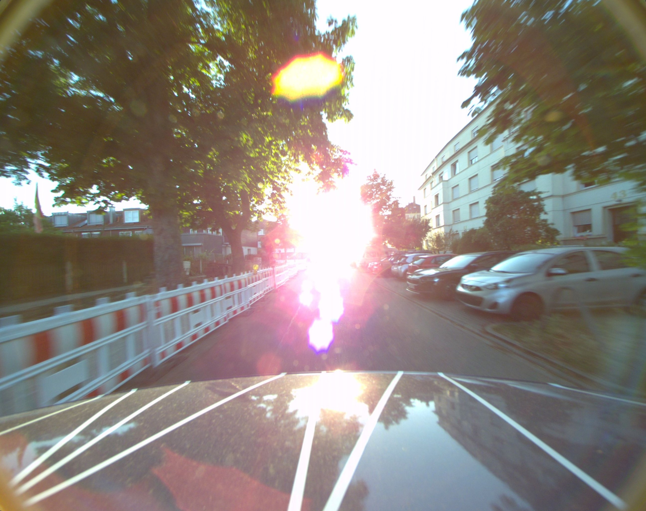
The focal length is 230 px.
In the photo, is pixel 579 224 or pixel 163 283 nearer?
pixel 163 283

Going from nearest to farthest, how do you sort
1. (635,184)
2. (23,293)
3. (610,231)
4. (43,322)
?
(635,184) → (43,322) → (23,293) → (610,231)

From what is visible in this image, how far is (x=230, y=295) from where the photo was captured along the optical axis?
18.7ft

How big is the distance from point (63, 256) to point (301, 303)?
9.02m

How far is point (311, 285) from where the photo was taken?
12867 millimetres

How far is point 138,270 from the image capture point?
1179 centimetres

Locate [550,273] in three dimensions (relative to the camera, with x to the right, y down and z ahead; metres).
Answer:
(5.58, 0.39, 5.61)

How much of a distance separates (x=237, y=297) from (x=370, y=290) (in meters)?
6.73

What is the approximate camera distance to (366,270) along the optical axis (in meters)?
20.3

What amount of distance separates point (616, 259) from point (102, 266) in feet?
54.6

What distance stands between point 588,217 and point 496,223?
16.9 feet

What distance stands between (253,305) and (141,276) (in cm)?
866

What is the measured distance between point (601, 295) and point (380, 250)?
639 inches

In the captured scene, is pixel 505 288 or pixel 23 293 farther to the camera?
pixel 23 293

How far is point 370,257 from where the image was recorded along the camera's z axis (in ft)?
73.1

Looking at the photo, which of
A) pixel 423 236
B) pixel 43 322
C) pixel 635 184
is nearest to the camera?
pixel 635 184

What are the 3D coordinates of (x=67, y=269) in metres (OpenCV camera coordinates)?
(-9.66, 0.43, 8.55)

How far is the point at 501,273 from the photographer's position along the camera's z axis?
19.4 ft

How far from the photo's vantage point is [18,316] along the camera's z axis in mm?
5480

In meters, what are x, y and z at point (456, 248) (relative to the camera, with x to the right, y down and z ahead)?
(12.88, -0.96, 22.03)

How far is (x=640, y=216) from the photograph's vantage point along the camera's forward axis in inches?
128

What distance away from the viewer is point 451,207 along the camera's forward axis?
29805mm

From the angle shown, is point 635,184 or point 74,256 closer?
point 635,184
